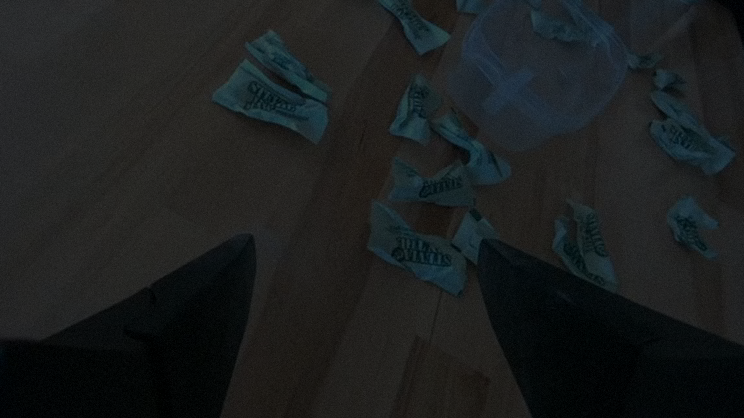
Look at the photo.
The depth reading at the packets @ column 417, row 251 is 9 in.
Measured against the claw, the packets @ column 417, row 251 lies right.
